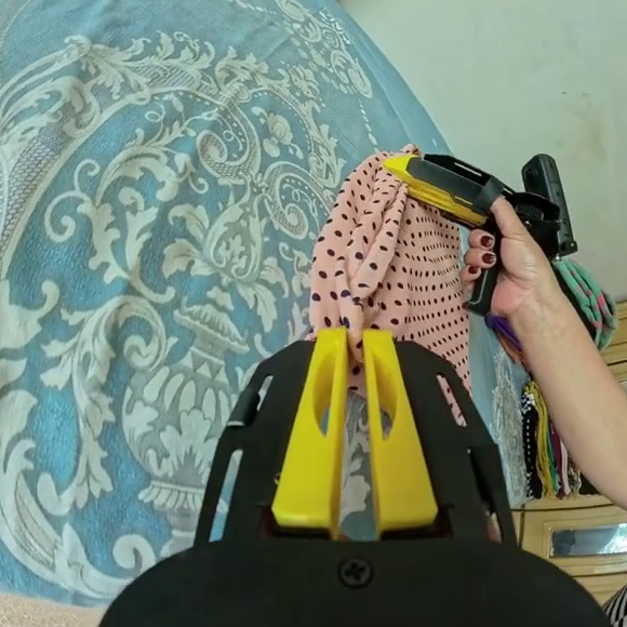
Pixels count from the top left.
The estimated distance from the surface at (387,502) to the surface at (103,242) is 18.1 cm.
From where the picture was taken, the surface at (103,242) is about 14.7 cm away.
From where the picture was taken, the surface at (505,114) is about 77.8 cm away.
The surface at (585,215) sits 100.0 cm from the camera.
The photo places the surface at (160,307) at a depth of 16.6 cm.
